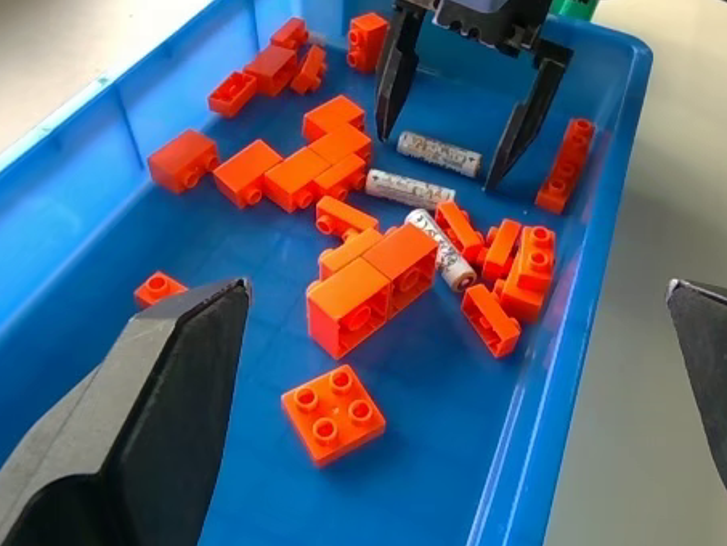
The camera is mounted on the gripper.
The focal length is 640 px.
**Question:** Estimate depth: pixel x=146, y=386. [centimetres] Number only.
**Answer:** 7.0

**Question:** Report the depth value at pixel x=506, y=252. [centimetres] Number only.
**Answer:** 28.5

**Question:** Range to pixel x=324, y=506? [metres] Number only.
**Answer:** 0.224

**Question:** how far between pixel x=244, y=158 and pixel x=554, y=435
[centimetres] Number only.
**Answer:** 20.2

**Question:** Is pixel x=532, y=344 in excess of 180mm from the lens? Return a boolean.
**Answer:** true

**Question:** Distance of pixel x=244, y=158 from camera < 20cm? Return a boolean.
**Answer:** false

